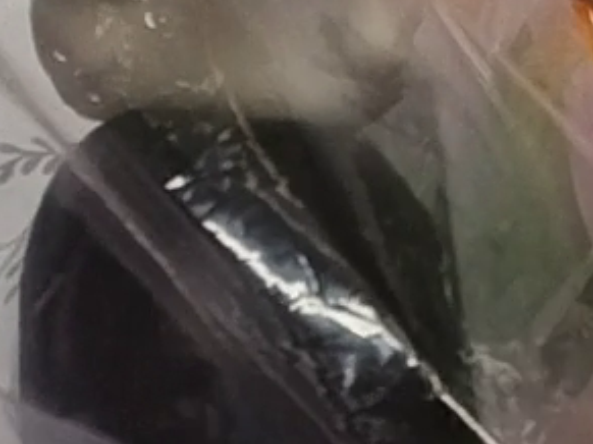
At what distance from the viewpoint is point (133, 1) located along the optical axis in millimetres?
154

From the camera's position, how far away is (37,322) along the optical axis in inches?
5.66

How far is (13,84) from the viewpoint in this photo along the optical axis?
0.152 m

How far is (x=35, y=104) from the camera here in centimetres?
15.2

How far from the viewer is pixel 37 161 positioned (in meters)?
0.152

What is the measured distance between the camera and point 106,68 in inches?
5.97
